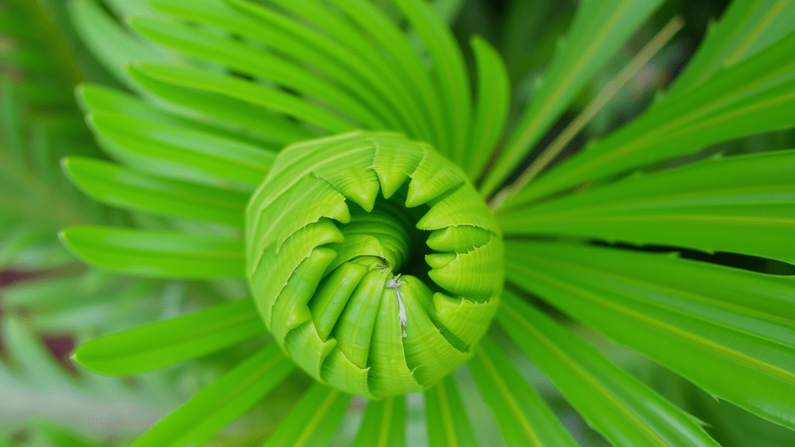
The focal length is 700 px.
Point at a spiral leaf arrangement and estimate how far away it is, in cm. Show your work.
Location: (373, 261)
Endpoints: (293, 146), (448, 373)
Apparent size = sqrt((448 - 293)**2 + (373 - 146)**2) = 275 px
Actual size ~ 7.2 cm
Depth = focal length * actual size / apparent size = 700 * 7.2 / 275 = 18.3 cm
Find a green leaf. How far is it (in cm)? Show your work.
Location: (256, 65)
Endpoints: (136, 18), (383, 123)
Apparent size = sqrt((383 - 136)**2 + (123 - 18)**2) = 268 px
Actual size ~ 8.7 cm
Depth = focal length * actual size / apparent size = 700 * 8.7 / 268 = 22.7 cm
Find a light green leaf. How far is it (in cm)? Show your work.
Location: (246, 94)
Endpoints: (137, 66), (354, 124)
Apparent size = sqrt((354 - 137)**2 + (124 - 66)**2) = 225 px
Actual size ~ 7.1 cm
Depth = focal length * actual size / apparent size = 700 * 7.1 / 225 = 22.1 cm
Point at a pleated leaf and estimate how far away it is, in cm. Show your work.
Location: (171, 339)
Endpoints: (79, 362), (257, 317)
Apparent size = sqrt((257 - 79)**2 + (362 - 317)**2) = 184 px
Actual size ~ 5.7 cm
Depth = focal length * actual size / apparent size = 700 * 5.7 / 184 = 21.7 cm
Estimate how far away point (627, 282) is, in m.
0.22
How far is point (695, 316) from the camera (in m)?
0.20
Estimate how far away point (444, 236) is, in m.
0.18
